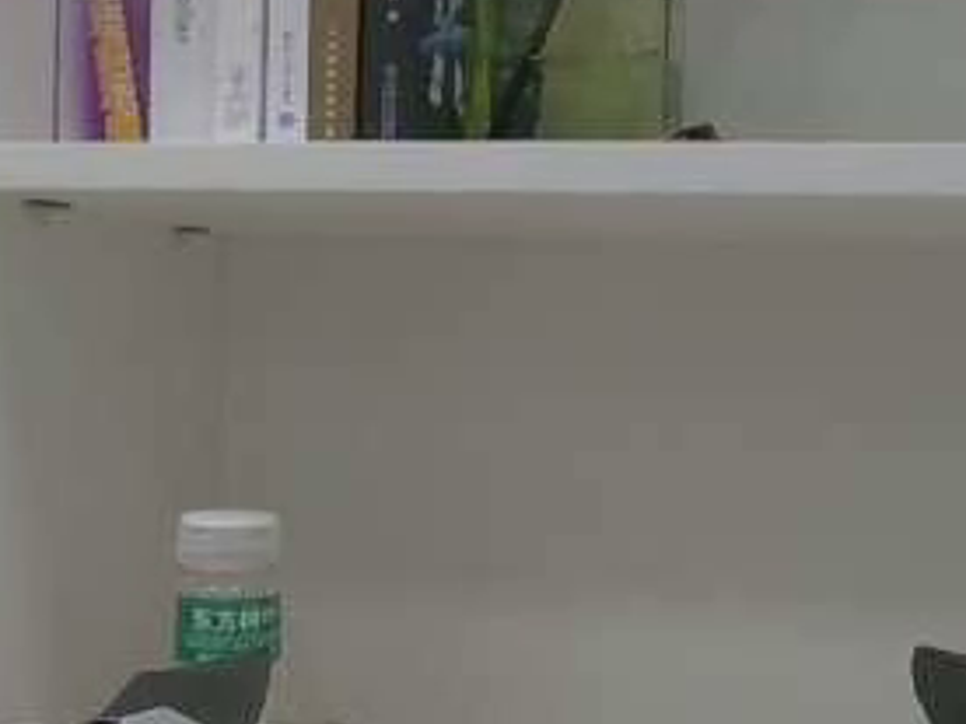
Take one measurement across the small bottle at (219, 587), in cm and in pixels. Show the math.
Actual size ~ 3.7 cm
Edge pixels: (180, 587), (278, 587)
Size in pixels = 278 - 180 = 98 px
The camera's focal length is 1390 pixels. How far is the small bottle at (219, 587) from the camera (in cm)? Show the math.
Depth = focal length * actual size / size in pixels = 1390 * 3.7 / 98 = 52.5 cm
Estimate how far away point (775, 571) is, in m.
0.697
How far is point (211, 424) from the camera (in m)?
0.740
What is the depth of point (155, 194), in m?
0.533
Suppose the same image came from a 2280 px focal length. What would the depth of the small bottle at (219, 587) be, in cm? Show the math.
Depth = focal length * actual size / size in pixels = 2280 * 3.7 / 98 = 86.1 cm
